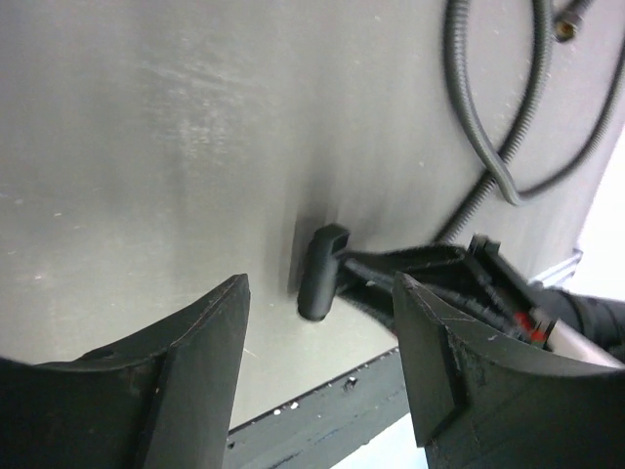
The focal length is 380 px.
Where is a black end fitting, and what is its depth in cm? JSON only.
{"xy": [322, 263], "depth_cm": 23.2}
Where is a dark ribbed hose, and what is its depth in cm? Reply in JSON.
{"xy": [495, 178], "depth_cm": 36.2}
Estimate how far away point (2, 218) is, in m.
0.144
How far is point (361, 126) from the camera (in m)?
0.247
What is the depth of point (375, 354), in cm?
37.1
